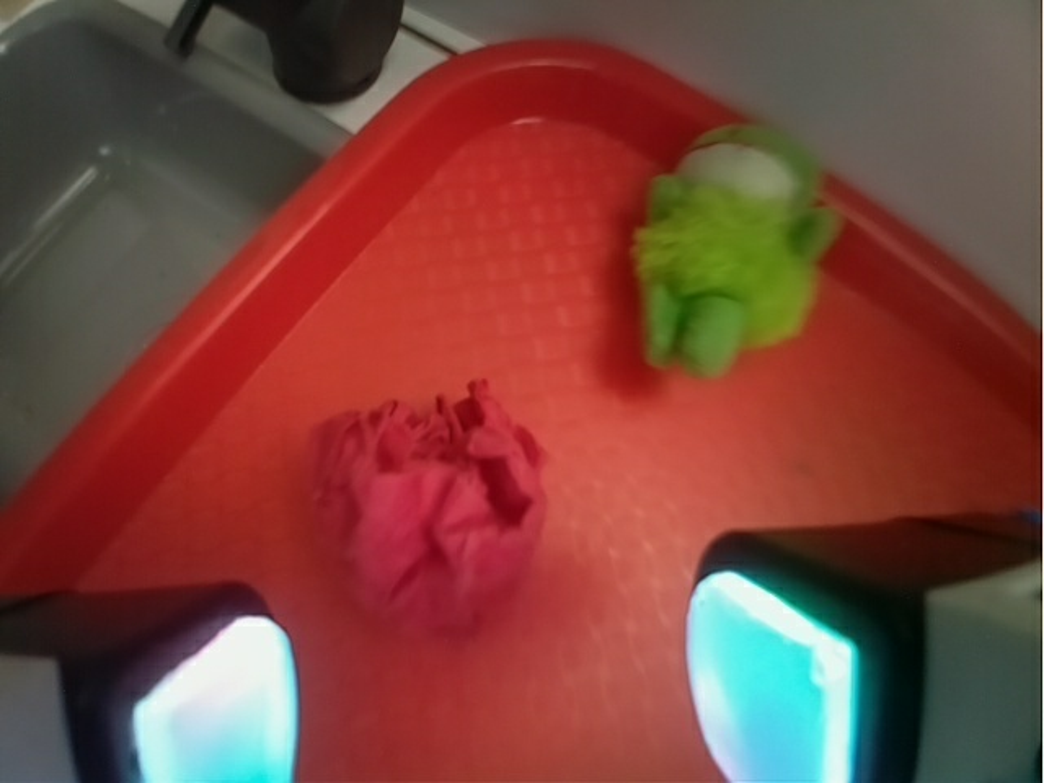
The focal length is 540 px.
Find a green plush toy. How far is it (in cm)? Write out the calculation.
Position in the image: (729, 255)
Edge pixels: (644, 223), (815, 280)
Apparent size = √((815 − 644)² + (280 − 223)²) = 180 px
Actual size ≈ 4.2 cm
Depth = focal length × actual size / apparent size = 540 × 4.2 / 180 = 12.6 cm
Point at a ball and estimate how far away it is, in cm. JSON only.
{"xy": [433, 514], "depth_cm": 8.7}
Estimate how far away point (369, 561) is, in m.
0.09
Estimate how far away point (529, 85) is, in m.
0.15
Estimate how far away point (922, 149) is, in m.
0.13
